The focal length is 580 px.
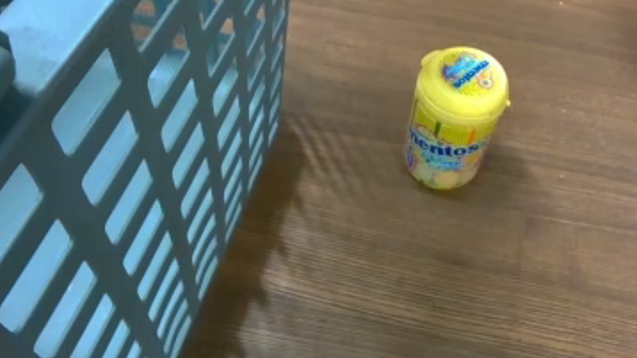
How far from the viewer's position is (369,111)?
1.480ft

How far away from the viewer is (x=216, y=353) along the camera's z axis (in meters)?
0.34

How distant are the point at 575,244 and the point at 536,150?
0.08m

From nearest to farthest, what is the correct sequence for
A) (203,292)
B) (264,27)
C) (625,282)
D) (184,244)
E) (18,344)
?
1. (18,344)
2. (184,244)
3. (264,27)
4. (203,292)
5. (625,282)

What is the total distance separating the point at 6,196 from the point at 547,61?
0.46m

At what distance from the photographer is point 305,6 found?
521 mm

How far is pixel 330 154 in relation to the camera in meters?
0.43

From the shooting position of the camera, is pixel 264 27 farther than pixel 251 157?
No

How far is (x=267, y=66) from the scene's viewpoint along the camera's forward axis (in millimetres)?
302

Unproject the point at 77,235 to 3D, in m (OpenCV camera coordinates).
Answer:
(-0.061, 0.015, 0.155)

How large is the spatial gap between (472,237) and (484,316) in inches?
2.22

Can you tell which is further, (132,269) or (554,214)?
(554,214)

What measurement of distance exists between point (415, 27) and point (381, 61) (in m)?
0.05

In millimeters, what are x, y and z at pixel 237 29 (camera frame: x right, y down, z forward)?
(-31, -59, 234)

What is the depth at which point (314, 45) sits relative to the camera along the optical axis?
49.3cm

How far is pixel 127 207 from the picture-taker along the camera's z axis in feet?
0.59

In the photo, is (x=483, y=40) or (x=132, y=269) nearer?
(x=132, y=269)

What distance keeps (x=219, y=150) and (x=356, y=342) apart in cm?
15.6

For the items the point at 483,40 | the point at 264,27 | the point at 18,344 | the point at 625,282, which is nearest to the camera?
the point at 18,344

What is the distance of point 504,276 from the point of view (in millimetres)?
370

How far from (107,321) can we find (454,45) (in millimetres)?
392

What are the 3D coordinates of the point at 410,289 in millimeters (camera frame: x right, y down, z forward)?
(59, 71, 366)

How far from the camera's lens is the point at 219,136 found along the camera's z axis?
0.838 ft
